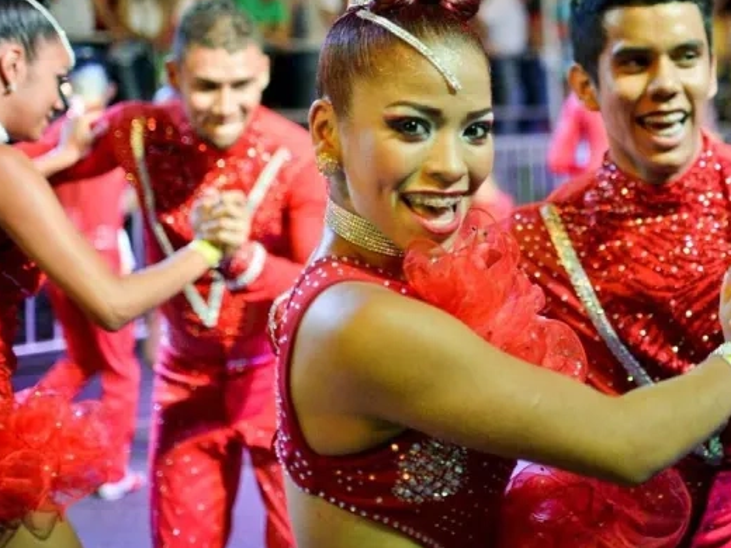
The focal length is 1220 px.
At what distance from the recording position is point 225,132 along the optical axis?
3.51m

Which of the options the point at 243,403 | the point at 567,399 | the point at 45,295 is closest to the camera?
the point at 567,399

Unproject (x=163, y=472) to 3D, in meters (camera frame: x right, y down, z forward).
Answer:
(-0.55, 0.54, 3.37)

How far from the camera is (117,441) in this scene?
3273 mm

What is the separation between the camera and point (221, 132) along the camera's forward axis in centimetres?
350

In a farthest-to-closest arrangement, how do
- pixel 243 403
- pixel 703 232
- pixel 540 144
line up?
1. pixel 540 144
2. pixel 243 403
3. pixel 703 232

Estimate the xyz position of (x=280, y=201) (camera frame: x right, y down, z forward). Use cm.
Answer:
(-25, -21, 355)

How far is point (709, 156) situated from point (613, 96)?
24 centimetres

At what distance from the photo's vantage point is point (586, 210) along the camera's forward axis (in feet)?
8.28

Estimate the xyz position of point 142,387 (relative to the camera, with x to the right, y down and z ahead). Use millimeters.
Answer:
(-1428, 726, 7951)

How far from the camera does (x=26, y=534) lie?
8.58 ft

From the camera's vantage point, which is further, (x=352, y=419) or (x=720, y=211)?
(x=720, y=211)

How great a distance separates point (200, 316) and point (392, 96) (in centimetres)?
187

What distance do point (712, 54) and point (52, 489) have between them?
1.71 metres

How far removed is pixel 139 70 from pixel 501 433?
24.8 ft

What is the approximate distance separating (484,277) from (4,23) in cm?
161

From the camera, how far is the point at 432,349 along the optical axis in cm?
158

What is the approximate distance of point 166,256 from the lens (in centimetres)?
361

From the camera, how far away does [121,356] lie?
5568 millimetres

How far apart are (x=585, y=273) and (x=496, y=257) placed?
67cm

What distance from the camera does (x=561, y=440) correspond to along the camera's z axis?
62.2 inches

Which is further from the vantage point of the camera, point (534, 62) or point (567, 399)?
point (534, 62)
